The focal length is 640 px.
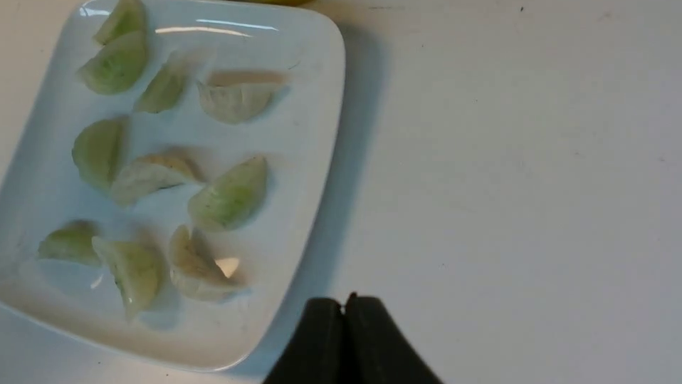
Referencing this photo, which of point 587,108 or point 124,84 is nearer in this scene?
point 587,108

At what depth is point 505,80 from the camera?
372 millimetres

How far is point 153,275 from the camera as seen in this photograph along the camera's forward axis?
0.394m

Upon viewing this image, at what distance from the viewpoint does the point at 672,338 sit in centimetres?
31.1

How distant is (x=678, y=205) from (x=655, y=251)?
0.026 m

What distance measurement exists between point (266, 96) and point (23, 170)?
0.624ft

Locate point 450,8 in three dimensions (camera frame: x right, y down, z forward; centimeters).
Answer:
(6.7, -11.2, 39.6)

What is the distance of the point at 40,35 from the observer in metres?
0.505

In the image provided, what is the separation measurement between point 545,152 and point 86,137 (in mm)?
293

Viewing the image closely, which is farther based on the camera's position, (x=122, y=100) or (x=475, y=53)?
(x=122, y=100)

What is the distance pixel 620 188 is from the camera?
0.337m

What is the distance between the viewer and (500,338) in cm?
33.4

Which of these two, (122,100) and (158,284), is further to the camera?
(122,100)

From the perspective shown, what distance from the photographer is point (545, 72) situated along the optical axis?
36.6 centimetres

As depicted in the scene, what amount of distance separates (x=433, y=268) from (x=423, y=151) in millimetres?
69

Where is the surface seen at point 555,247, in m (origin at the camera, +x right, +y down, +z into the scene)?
(0.110, 0.029, 0.338)

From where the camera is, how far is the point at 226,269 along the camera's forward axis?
38.8 centimetres

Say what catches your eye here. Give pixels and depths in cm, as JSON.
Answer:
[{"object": "table", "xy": [563, 195], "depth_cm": 34.4}]
